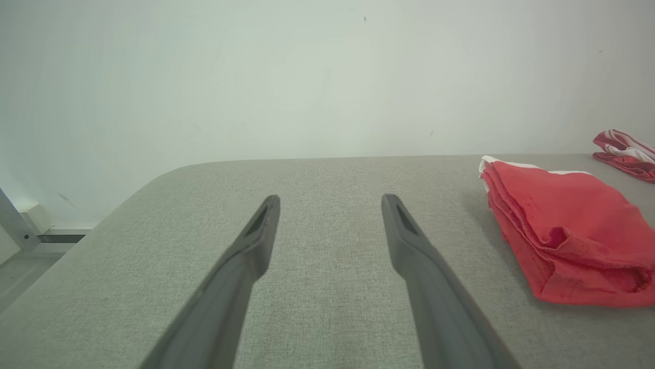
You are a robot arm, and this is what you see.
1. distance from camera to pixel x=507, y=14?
51.6 cm
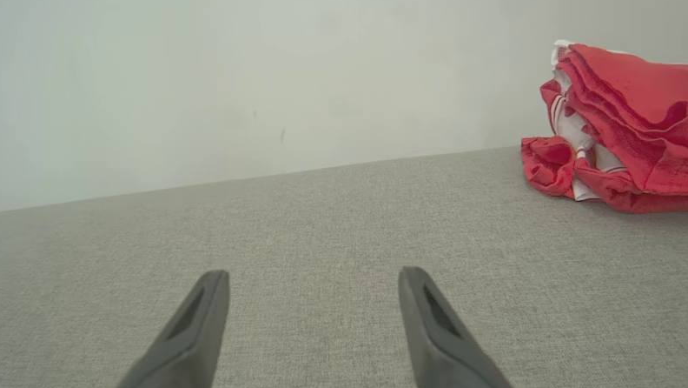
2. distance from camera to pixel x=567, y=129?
37.0 cm
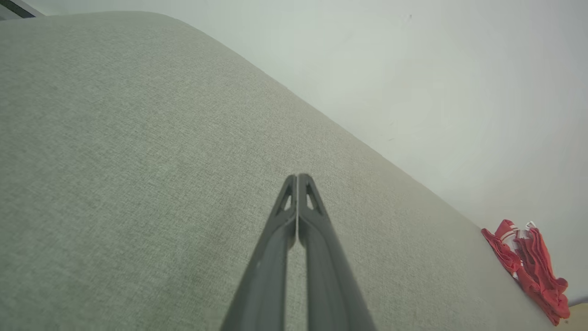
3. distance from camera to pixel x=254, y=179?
21.6 cm
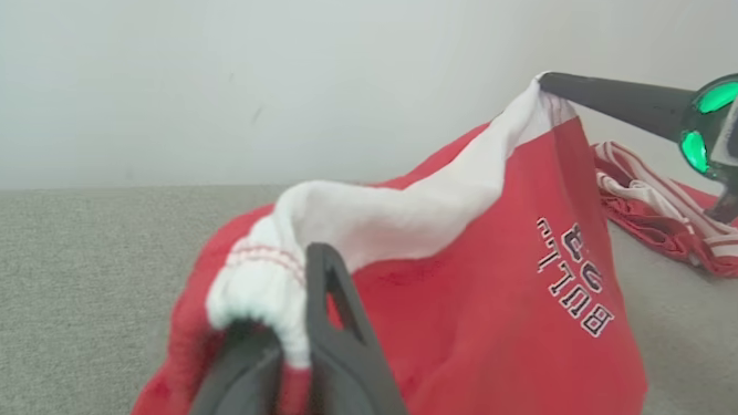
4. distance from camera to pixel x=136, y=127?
49.0 cm
